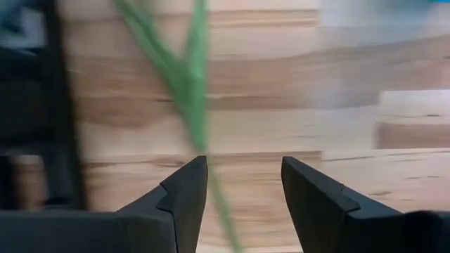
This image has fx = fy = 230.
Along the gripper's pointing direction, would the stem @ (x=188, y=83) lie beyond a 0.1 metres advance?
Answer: no
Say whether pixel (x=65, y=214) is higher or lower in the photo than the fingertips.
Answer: lower
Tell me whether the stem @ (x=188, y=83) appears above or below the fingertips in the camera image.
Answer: above
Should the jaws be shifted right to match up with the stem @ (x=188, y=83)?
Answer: no
